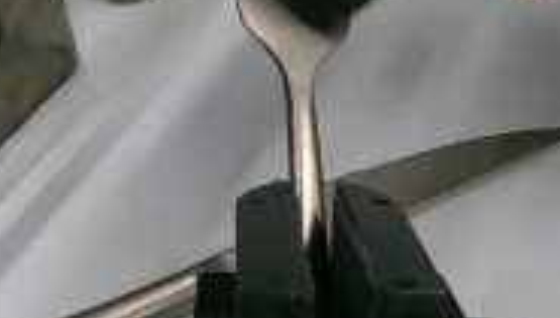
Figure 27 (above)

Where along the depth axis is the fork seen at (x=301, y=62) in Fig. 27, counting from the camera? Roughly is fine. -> around 104mm
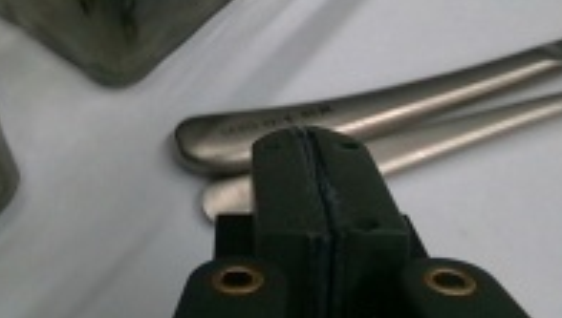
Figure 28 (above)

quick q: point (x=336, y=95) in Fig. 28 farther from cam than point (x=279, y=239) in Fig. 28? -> yes
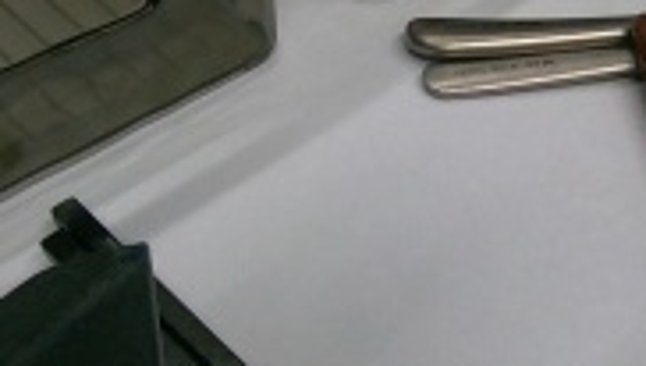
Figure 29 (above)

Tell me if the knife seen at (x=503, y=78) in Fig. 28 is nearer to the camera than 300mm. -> yes
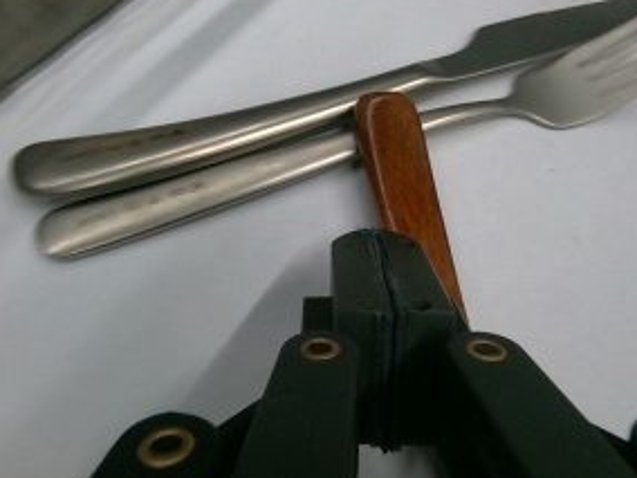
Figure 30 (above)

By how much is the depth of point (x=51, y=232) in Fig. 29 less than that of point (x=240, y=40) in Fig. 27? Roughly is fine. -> 58mm
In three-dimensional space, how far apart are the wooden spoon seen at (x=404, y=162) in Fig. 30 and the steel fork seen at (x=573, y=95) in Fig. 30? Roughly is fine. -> around 77mm
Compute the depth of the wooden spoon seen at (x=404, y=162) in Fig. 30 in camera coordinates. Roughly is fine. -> around 105mm
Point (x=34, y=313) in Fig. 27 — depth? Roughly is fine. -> around 170mm
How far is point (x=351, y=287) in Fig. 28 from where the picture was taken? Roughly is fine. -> around 75mm
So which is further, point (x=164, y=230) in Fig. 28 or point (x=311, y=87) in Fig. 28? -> point (x=311, y=87) in Fig. 28
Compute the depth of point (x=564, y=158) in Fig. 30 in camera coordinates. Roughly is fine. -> around 139mm
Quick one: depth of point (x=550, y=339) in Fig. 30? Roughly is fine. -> around 115mm
